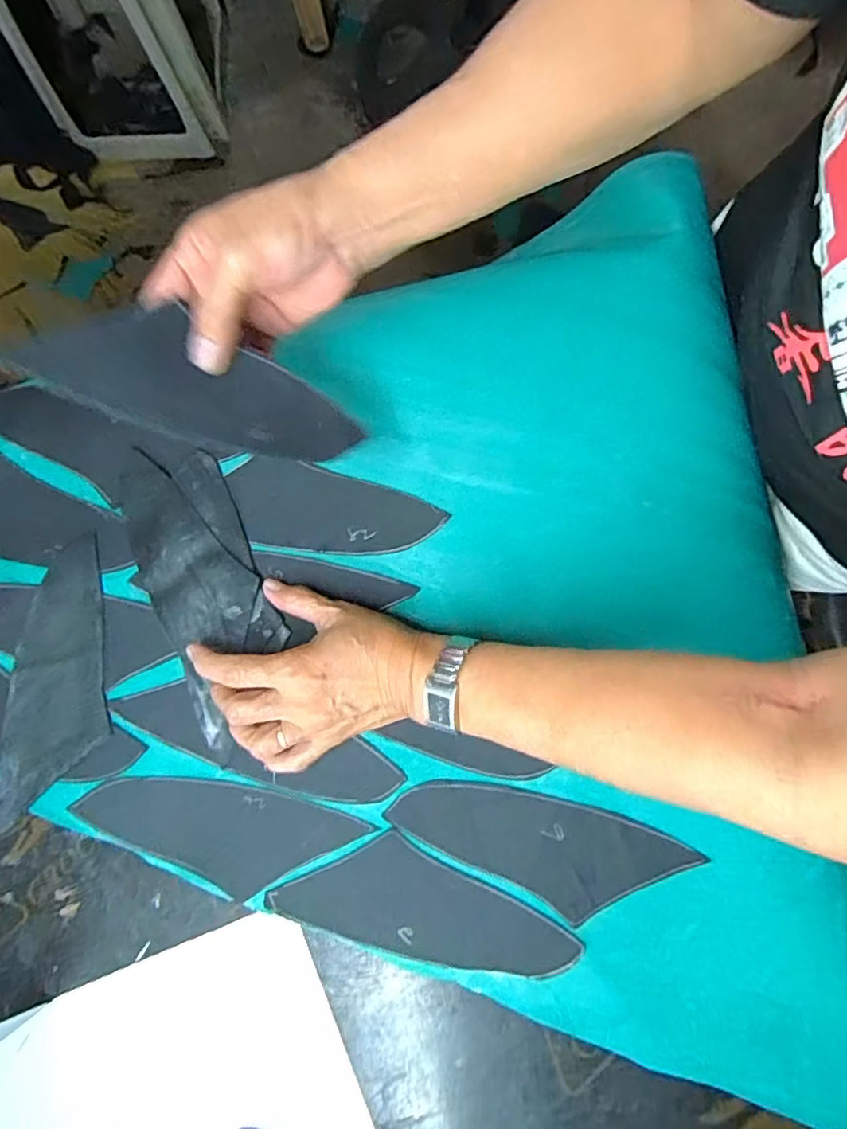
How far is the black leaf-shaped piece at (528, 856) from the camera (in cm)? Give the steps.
Edges: (388, 813), (705, 862)
Real size ≈ 21.9 cm
Size in the image = √((705 − 388)² + (862 − 813)²) = 321 px
Focal length ≈ 590 px
Distance from the camera = focal length × real size / size in the image = 590 × 21.9 / 321 = 40.3 cm
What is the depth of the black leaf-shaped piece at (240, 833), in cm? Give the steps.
Edges: (72, 809), (369, 831)
Real size ≈ 20.2 cm
Size in the image = √((369 − 72)² + (831 − 809)²) = 298 px
Distance from the camera = focal length × real size / size in the image = 590 × 20.2 / 298 = 40.0 cm
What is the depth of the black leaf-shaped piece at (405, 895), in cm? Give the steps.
Edges: (322, 869), (577, 959)
Real size ≈ 18.2 cm
Size in the image = √((577 − 322)² + (959 − 869)²) = 270 px
Distance from the camera = focal length × real size / size in the image = 590 × 18.2 / 270 = 39.8 cm
